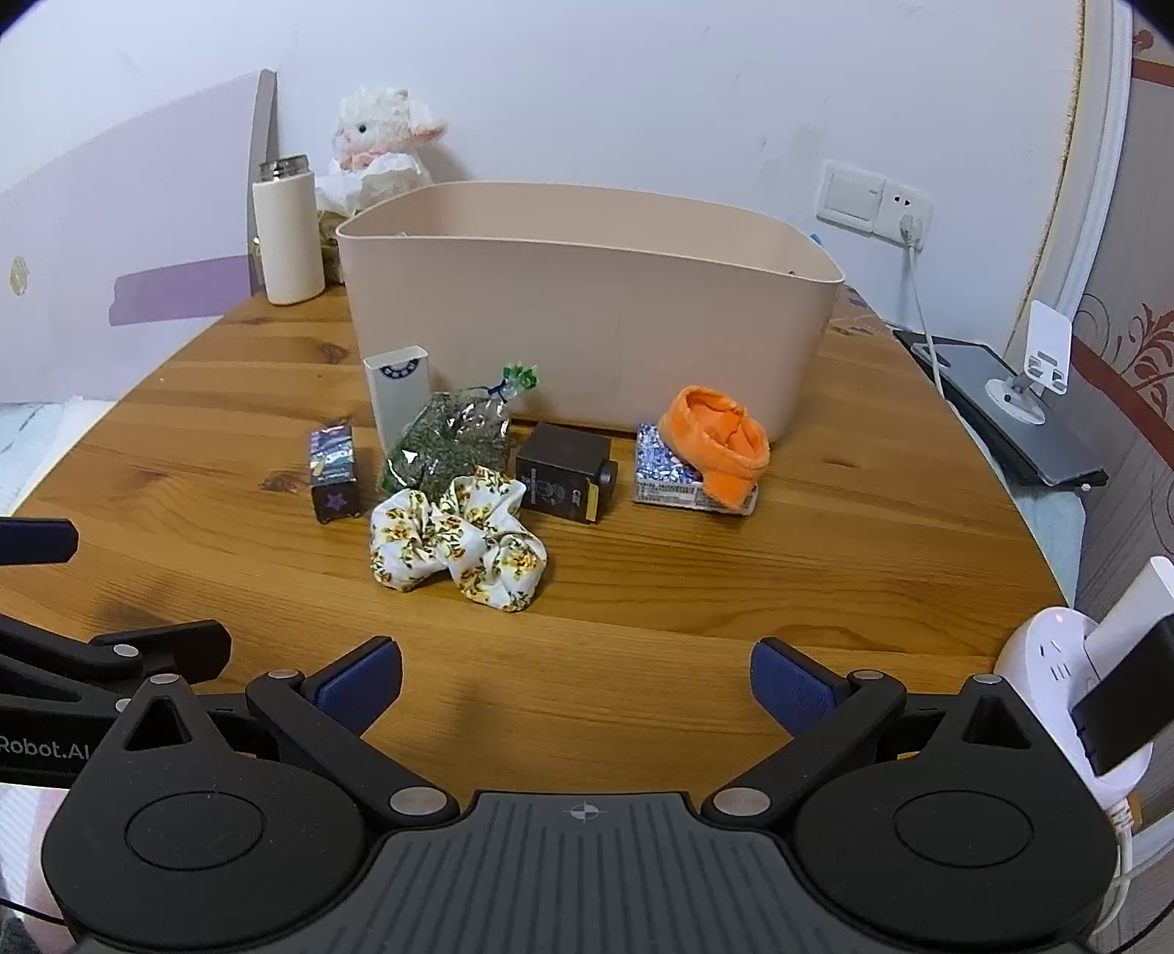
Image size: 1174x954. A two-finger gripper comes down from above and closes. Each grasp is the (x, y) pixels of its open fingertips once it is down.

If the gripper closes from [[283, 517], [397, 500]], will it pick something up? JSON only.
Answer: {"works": true}

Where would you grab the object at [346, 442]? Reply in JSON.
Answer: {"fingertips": [[295, 474], [388, 485]]}

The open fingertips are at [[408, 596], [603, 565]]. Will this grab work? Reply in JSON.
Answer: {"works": false, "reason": "slips"}

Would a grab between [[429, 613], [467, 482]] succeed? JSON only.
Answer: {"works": true}

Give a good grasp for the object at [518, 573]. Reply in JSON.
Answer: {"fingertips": [[362, 544], [555, 551]]}

